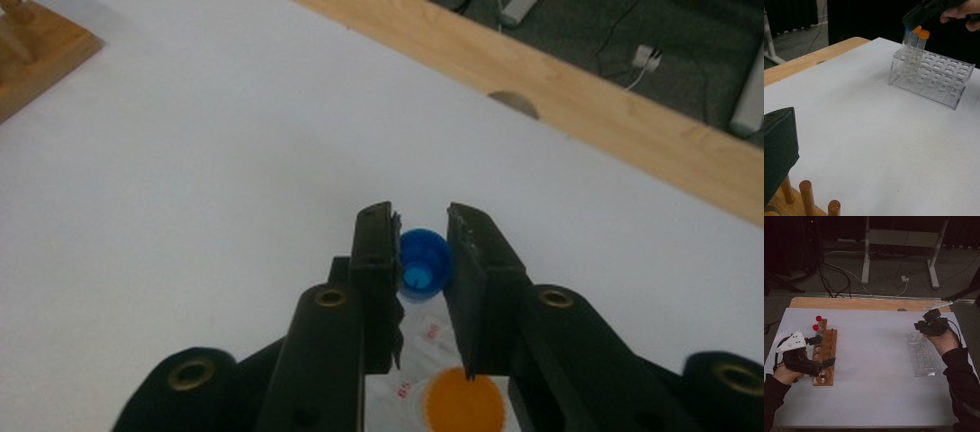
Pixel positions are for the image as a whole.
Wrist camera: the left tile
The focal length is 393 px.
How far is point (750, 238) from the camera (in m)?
0.263
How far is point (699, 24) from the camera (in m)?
1.325
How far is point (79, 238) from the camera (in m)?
0.240
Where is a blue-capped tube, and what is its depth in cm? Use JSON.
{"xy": [424, 265], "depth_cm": 8.9}
